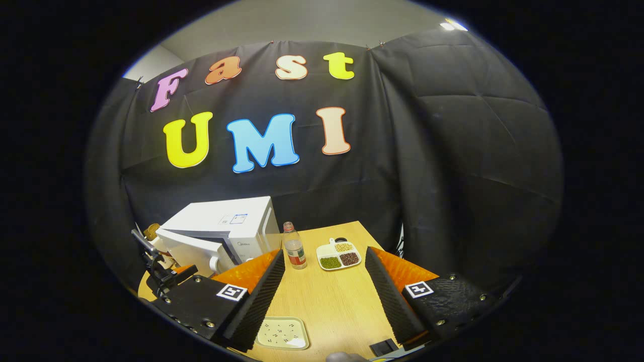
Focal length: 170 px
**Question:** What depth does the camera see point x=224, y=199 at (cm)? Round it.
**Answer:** ~71cm

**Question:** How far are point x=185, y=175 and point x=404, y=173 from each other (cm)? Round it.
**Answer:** ~112cm

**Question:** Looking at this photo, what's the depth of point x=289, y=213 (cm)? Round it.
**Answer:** ~83cm

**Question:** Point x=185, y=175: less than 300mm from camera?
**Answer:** Nope

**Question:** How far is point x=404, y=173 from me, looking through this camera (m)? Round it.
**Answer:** ~0.71m

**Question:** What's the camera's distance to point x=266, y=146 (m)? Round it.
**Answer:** ~0.73m

